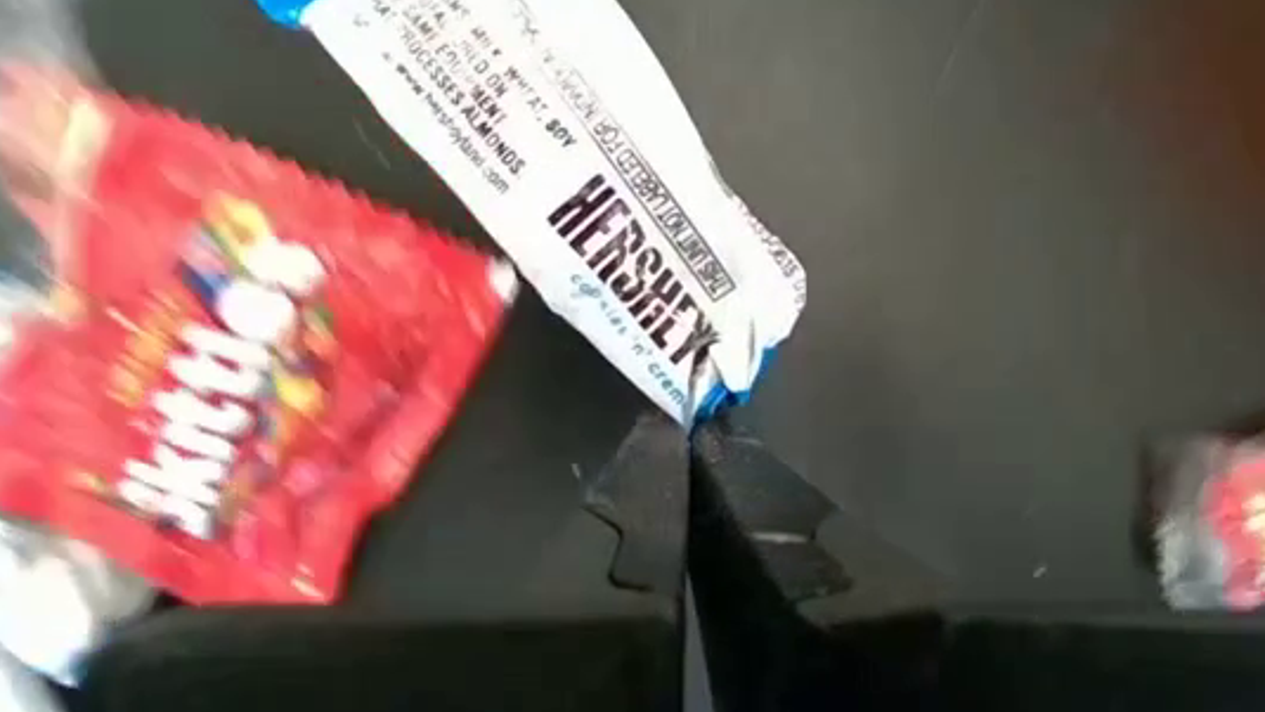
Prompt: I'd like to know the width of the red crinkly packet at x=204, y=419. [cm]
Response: 6.1 centimeters

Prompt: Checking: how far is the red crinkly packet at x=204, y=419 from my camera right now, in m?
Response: 0.123 meters

